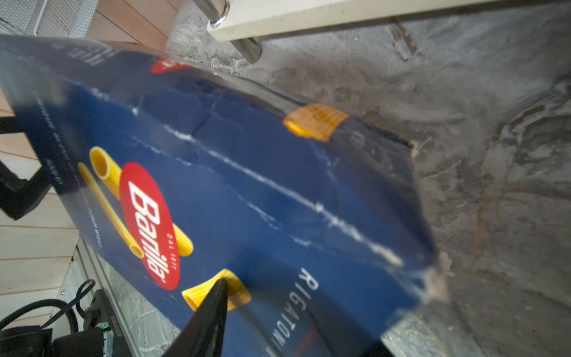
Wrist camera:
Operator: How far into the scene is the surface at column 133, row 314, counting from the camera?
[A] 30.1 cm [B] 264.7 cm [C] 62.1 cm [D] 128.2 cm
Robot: [A]
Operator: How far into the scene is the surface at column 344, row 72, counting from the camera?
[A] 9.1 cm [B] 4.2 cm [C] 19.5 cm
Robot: [C]
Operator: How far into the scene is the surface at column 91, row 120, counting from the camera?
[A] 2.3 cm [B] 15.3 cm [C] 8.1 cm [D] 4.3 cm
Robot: [C]
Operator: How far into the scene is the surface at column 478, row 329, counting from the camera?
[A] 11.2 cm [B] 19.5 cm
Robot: [A]
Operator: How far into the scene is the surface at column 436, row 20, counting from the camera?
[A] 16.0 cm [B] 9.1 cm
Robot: [A]
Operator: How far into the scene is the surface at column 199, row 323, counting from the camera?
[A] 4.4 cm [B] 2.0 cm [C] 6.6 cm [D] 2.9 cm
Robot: [C]
